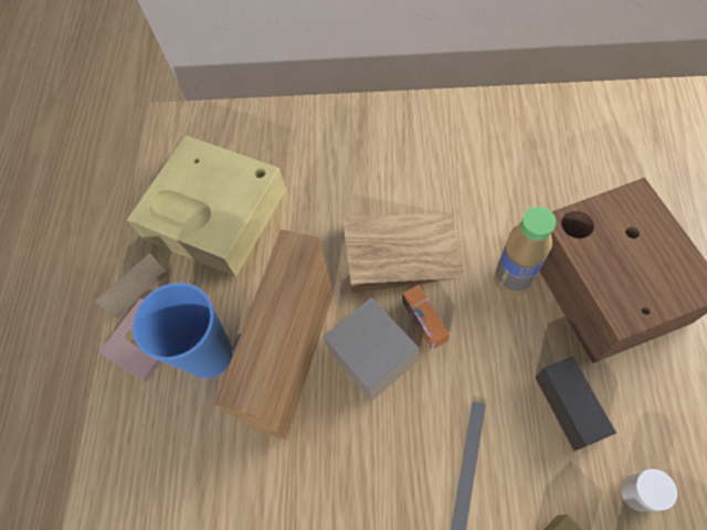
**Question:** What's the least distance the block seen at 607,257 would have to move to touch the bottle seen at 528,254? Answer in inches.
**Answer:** 0.4 inches.

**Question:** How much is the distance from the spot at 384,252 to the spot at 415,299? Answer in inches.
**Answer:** 2.8 inches.

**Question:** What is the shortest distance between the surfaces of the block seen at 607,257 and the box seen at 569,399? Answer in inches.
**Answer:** 1.2 inches.

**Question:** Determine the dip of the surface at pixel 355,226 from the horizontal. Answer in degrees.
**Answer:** 12 degrees.

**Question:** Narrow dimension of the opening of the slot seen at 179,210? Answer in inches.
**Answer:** 1.6 inches.

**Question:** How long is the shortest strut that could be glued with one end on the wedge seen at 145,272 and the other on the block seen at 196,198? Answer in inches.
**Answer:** 0.9 inches.

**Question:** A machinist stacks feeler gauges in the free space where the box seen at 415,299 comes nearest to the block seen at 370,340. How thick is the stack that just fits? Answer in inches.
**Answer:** 0.8 inches.

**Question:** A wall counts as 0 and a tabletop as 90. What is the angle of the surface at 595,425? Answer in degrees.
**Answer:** 90 degrees.

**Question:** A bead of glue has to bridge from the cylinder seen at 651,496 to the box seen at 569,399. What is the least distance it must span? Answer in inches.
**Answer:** 1.5 inches.

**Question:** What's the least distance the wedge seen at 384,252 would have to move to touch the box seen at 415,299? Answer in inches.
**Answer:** 0.5 inches.

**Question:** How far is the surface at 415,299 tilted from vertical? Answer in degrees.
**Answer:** 89 degrees.

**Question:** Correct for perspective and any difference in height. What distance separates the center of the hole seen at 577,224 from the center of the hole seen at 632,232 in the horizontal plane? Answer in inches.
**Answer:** 2.1 inches.

